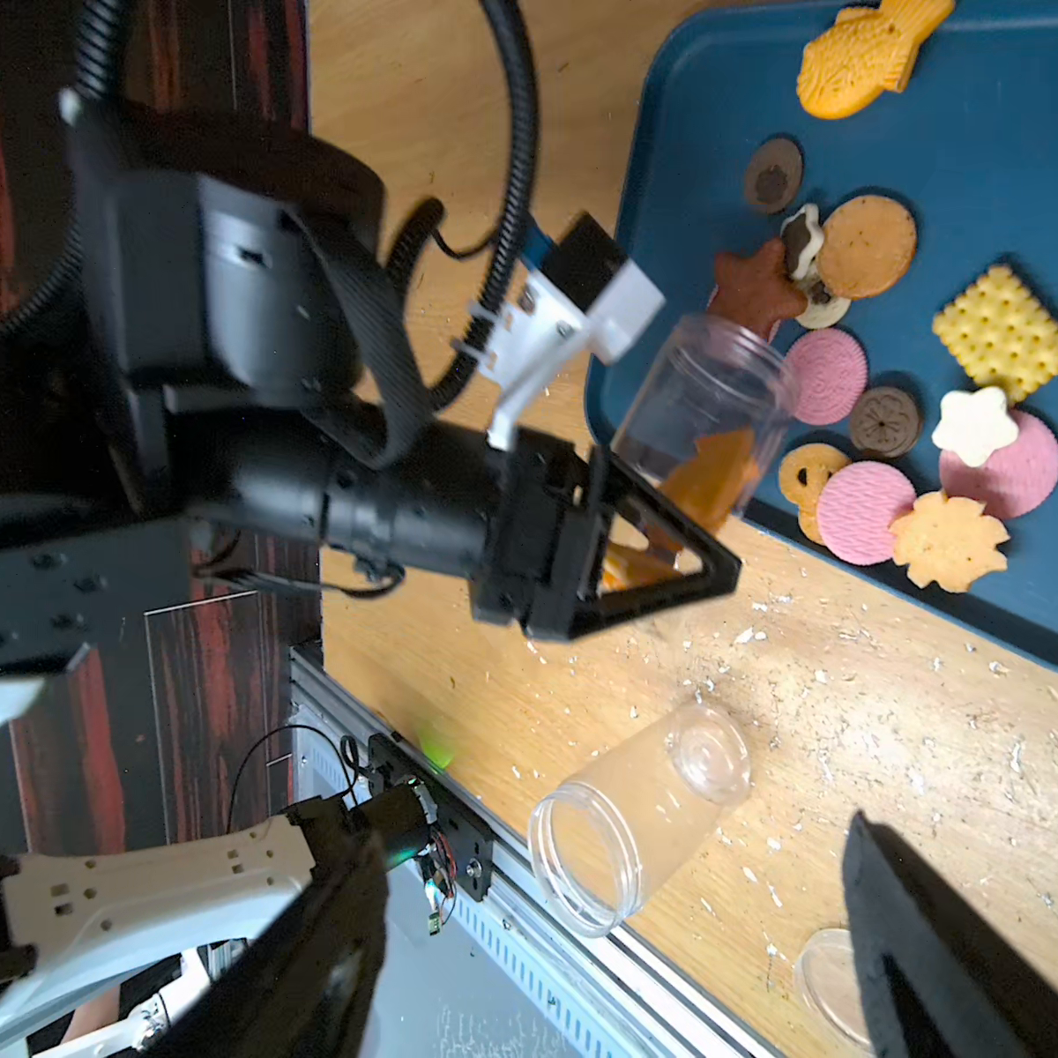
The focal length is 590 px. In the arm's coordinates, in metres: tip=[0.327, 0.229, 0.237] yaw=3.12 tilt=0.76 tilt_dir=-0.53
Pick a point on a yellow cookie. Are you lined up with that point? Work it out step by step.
Yellow cookie: pixel (947, 534)
Where the gripper would land if it went straight down: (935, 597)
Gap right in the picture ≈ 0.005 m
Gap up in the picture ≈ 0.028 m
Picture right, in the arm's axes = (cos(yaw), sin(yaw)) = (cos(3.12), sin(3.12)) = (-1.000, 0.022)
Picture up, in the arm's axes = (-sin(yaw), cos(yaw)) = (-0.022, -1.000)
Move = gap right × picture right + gap up × picture up = 0.005 × (-1.000, 0.022) + 0.028 × (-0.022, -1.000) = (-0.006, -0.028) m
Goal = tip + move = (0.327, 0.229) + (-0.006, -0.028) = (0.321, 0.201) m
Distance to move = √((-0.006)² + (-0.028)²) = 0.029 m
Lined up (within 0.02 m)? 0.029 ≥ 0.02, so no
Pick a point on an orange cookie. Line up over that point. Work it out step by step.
Orange cookie: pixel (865, 258)
Where the gripper would land if it went straight down: (935, 597)
Gap right in the picture ≈ -0.035 m
Gap up in the picture ≈ 0.139 m
Picture right, in the arm's axes = (cos(yaw), sin(yaw)) = (cos(3.12), sin(3.12)) = (-1.000, 0.022)
Picture up, in the arm's axes = (-sin(yaw), cos(yaw)) = (-0.022, -1.000)
Move = gap right × picture right + gap up × picture up = -0.035 × (-1.000, 0.022) + 0.139 × (-0.022, -1.000) = (0.032, -0.140) m
Goal = tip + move = (0.327, 0.229) + (0.032, -0.140) = (0.359, 0.089) m
Distance to move = √(0.032² + (-0.140)²) = 0.144 m
Lined up already (within 0.02 m)? 0.144 ≥ 0.02, so no
